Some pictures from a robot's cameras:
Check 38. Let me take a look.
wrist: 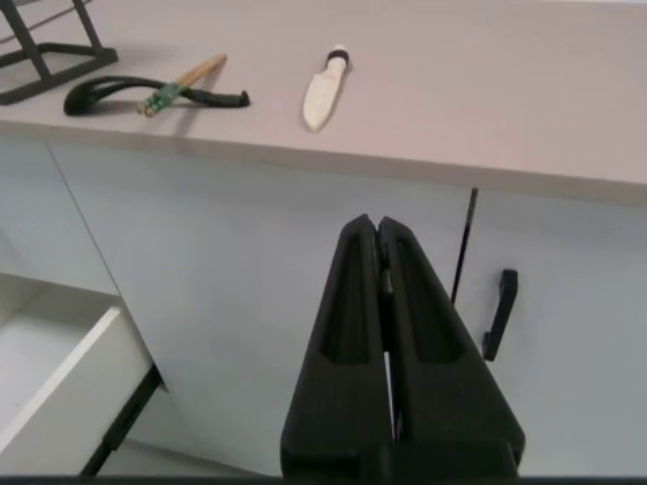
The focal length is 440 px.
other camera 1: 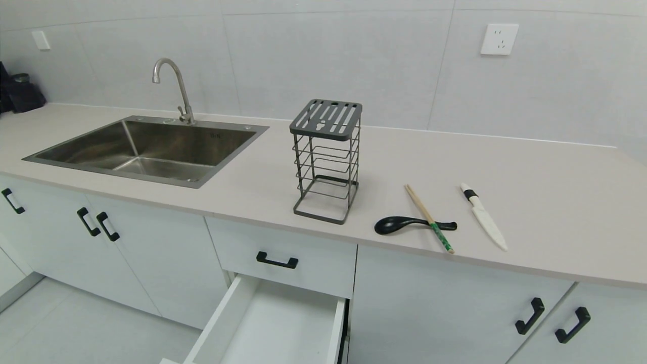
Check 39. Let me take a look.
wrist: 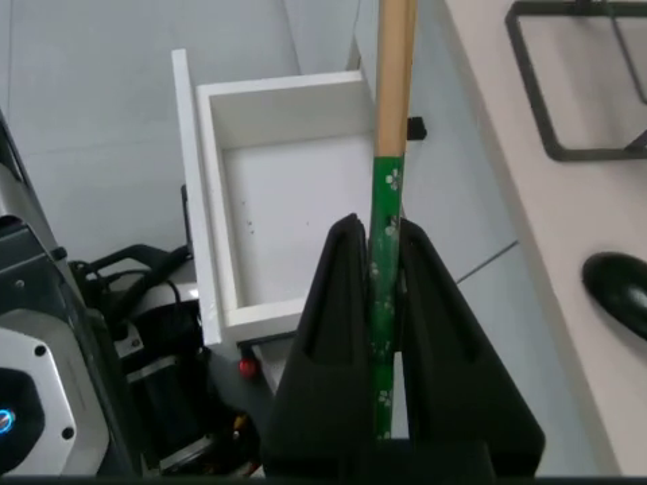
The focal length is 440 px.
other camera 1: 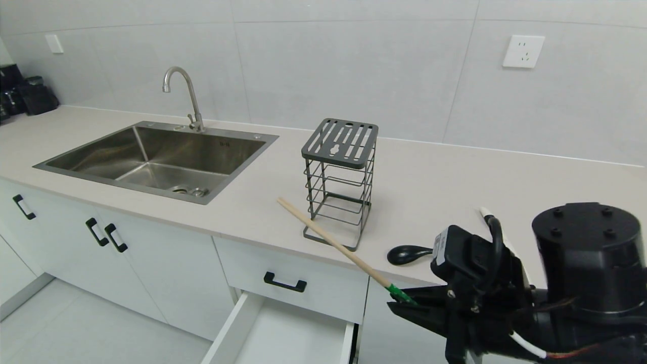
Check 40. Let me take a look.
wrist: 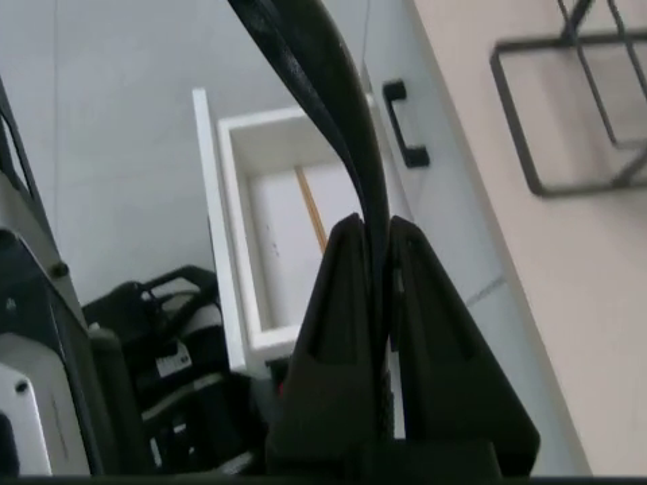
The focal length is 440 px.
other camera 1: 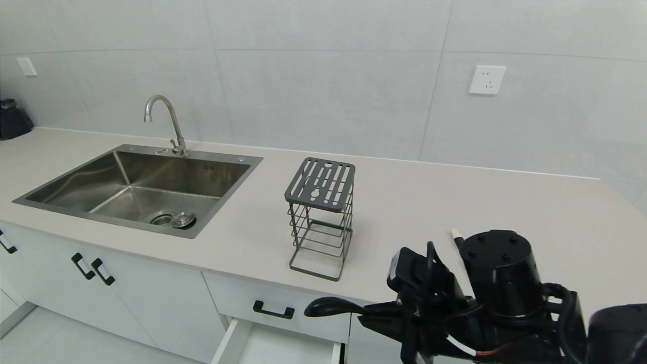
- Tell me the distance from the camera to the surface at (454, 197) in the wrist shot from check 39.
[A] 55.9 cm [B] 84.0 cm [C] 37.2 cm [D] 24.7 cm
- C
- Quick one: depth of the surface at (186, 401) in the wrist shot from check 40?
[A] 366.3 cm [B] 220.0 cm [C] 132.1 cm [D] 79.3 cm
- D
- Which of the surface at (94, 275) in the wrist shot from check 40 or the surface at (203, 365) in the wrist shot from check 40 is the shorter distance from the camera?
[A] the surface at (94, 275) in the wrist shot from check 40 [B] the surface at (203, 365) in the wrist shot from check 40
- B
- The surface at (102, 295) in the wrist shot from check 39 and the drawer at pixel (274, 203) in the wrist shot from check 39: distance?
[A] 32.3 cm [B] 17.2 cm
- A
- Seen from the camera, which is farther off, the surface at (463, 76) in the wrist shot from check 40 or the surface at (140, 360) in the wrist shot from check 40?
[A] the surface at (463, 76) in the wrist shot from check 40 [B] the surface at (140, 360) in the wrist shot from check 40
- B
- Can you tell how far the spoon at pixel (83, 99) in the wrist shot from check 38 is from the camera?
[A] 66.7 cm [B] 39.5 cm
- B
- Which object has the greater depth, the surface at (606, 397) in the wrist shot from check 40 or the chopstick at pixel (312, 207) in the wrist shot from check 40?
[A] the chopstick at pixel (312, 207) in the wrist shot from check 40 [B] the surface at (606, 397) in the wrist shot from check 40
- A
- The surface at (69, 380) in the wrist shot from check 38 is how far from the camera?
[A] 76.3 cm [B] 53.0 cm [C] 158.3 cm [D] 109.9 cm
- B
